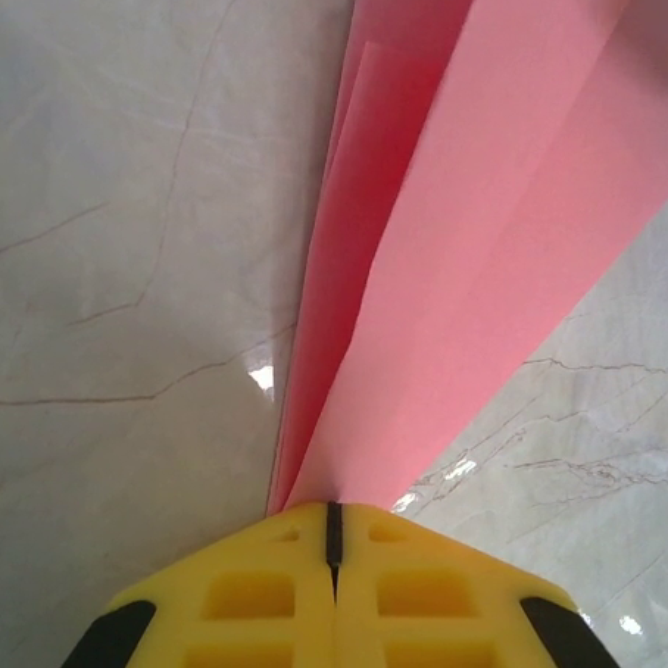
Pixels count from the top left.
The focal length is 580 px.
<question>Looking at the image, how far left or right of the fingertips is the folded pink paper seen at <456, 228> in cm? Digits only. Use signs: + is right.</question>
<answer>2.0</answer>
<question>I want to point straight at the folded pink paper seen at <456, 228>. In my camera view, up or down?</question>
<answer>up</answer>
<question>How far is the folded pink paper seen at <456, 228> from me, looking through this camera in cm? Digits only.</question>
<answer>9.3</answer>
